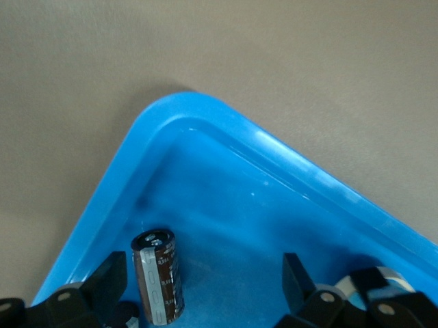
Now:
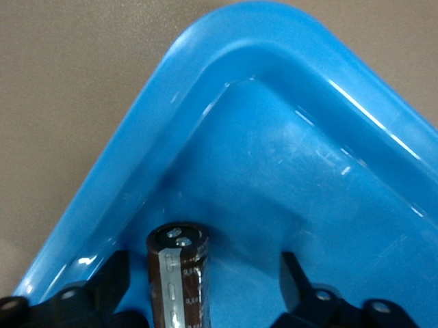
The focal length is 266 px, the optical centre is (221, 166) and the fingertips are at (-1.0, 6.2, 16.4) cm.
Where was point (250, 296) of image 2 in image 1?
[212, 279]
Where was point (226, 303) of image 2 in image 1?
[195, 286]
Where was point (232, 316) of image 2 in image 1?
[201, 295]
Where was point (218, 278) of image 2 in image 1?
[187, 267]
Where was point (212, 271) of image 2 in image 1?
[182, 263]
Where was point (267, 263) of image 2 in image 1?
[221, 253]
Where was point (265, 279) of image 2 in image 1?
[221, 266]
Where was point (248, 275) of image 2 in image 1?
[208, 263]
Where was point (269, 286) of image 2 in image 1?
[224, 271]
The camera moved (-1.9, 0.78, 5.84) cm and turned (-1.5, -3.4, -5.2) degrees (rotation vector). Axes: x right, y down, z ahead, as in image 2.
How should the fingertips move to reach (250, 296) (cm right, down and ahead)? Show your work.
In image 1: (212, 279)
Lens distortion: small
Without the rotation = (212, 279) rotated by (1.5, 3.4, 5.2) degrees = (218, 270)
Disparity in x = 218 - 250 = -32 px
Pixels from centre = 218 - 221 = -3 px
Depth = (focal length * move right - pixels from centre * move ahead) / disparity = (266 * (-1.9) - (-3) * 5.84) / (-32) = (-505.4 - (-17.52)) / (-32) = -487.88 / (-32) = 15.2 cm
Right of the camera = (x - centre x) * depth / focal length = (250 - 221) * 15.2 / 266 = 1.7 cm
Down from the camera = (y - centre y) * depth / focal length = (296 - 166) * 15.2 / 266 = 7.4 cm
Offset = (right, down, depth) - fingertips = (1.7, 7.4, 15.2) - (-1.0, 6.2, 16.4) = (2.7, 1.2, -1.2) cm
Would closing now pinch that exact spot? maybe
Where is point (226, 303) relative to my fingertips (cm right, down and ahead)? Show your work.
In image 1: (195, 286)
Lens distortion: small
Without the rotation = (195, 286) rotated by (1.5, 3.4, 5.2) degrees = (201, 275)
Disparity in y = 275 - 303 = -28 px
Pixels from centre = 275 - 166 = 109 px
Depth = (focal length * move down - pixels from centre * move ahead) / disparity = (266 * 0.78 - 109 * 5.84) / (-28) = (207.48 - 636.56) / (-28) = -429.08 / (-28) = 15.3 cm
Right of the camera = (x - centre x) * depth / focal length = (226 - 221) * 15.3 / 266 = 0.3 cm
Down from the camera = (y - centre y) * depth / focal length = (303 - 166) * 15.3 / 266 = 7.9 cm
Offset = (right, down, depth) - fingertips = (0.3, 7.9, 15.3) - (-1.0, 6.2, 16.4) = (1.3, 1.7, -1.1) cm
Would closing now pinch that exact spot? maybe
